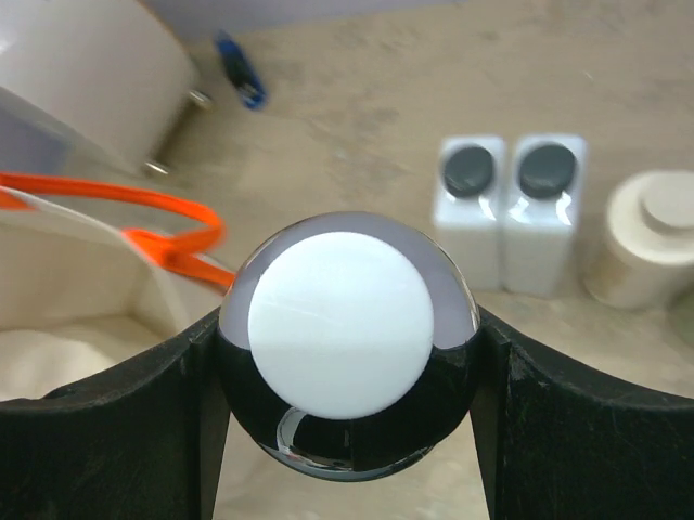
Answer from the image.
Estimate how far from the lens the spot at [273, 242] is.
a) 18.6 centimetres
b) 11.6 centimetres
b
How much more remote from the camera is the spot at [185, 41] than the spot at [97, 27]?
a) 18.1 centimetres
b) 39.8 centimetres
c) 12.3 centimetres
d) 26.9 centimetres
d
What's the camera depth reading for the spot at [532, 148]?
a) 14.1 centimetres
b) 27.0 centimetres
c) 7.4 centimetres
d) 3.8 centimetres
b
